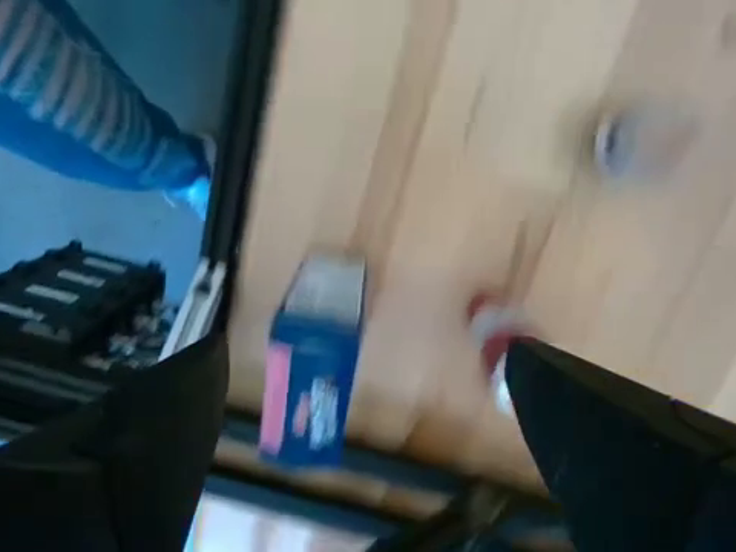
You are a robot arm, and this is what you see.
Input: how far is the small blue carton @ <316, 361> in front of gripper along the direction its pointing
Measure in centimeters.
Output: 9.5 centimeters in the pointing direction.
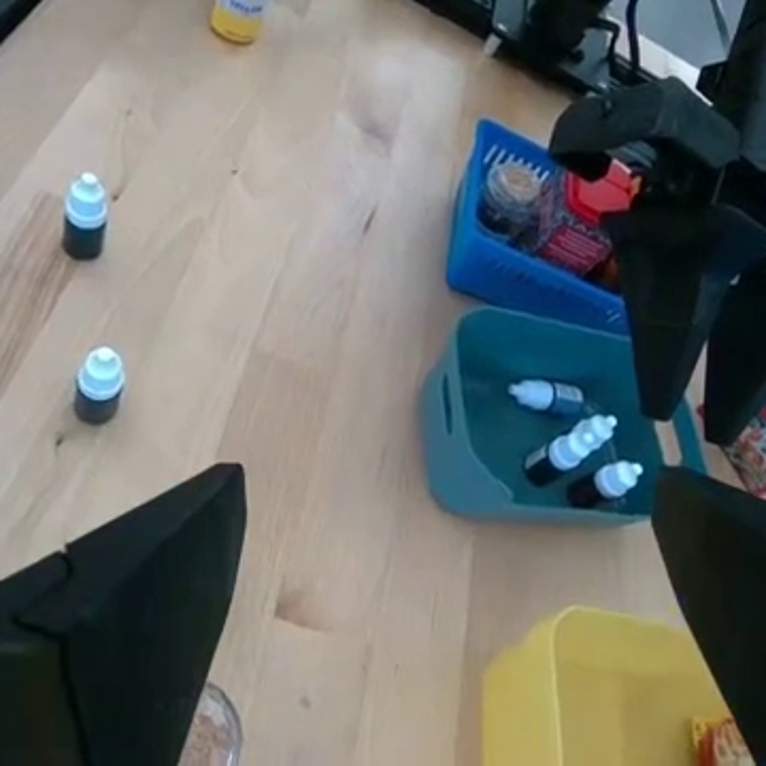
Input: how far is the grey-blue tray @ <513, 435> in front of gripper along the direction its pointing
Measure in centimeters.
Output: 27.5 centimeters in the pointing direction.
